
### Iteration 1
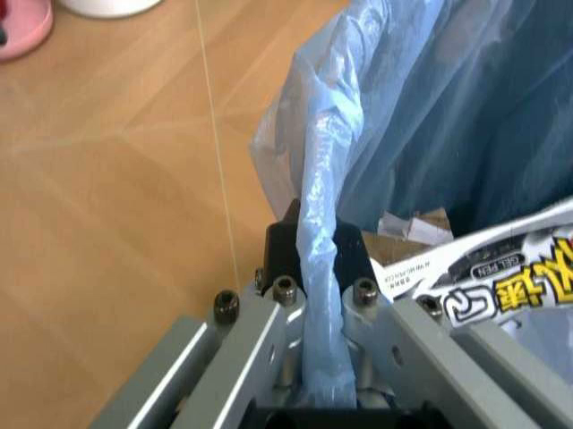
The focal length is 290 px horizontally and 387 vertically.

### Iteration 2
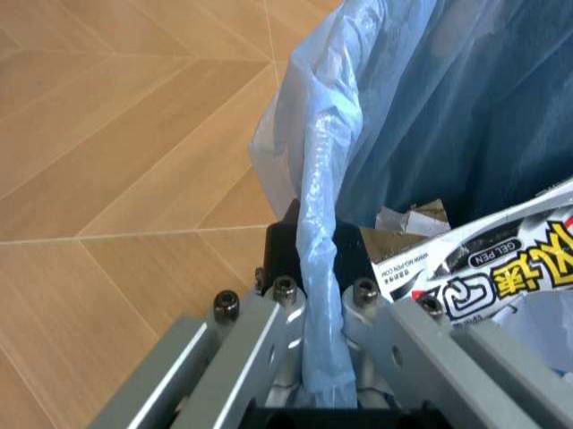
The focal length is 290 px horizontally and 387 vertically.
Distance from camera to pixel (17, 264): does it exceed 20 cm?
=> yes
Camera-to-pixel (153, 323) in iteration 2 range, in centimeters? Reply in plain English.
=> The depth is 45.9 cm.
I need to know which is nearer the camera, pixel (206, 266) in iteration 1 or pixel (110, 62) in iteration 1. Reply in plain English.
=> pixel (206, 266) in iteration 1

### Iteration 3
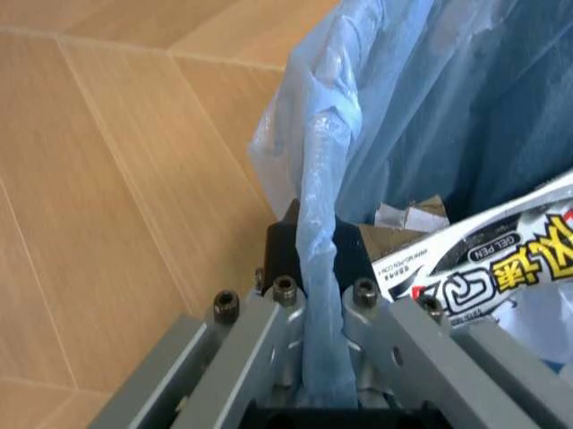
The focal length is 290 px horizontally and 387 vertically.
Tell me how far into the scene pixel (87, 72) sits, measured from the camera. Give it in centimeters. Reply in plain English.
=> I'd say 50.1 cm.
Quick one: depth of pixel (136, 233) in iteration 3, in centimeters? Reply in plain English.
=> I'd say 41.5 cm.
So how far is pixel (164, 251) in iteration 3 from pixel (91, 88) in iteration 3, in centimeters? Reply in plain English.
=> Best guess: 26.8 cm.

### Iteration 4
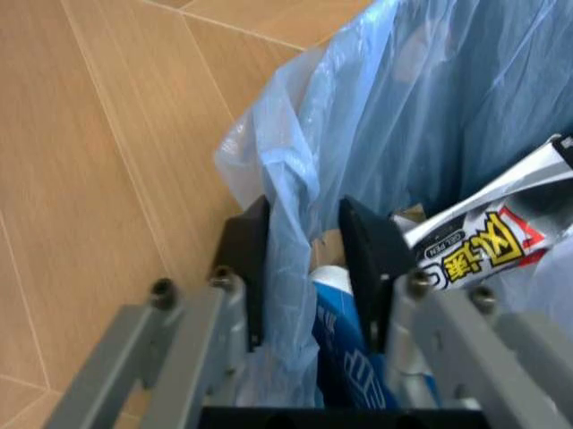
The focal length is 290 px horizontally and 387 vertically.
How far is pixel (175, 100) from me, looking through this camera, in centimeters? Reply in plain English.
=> Somewhere near 39.5 cm.
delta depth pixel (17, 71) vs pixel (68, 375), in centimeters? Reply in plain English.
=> My estimate is 8.0 cm.
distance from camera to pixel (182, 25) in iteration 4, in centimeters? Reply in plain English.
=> Pixel (182, 25) in iteration 4 sits about 42.7 cm away.
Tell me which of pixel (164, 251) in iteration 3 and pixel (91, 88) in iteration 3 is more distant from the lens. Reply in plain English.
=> It would be pixel (91, 88) in iteration 3.
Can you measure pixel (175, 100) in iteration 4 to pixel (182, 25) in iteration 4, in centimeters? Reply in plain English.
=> Around 9.8 cm, point to point.
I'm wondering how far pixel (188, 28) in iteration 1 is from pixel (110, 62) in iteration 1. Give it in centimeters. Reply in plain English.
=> ~21.0 cm
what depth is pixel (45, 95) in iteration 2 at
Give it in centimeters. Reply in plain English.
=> That's 62.4 cm.
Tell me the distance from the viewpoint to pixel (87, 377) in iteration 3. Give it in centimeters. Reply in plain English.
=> 36.6 cm.
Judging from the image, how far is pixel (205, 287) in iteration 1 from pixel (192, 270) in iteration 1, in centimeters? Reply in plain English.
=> Approximately 3.5 cm.
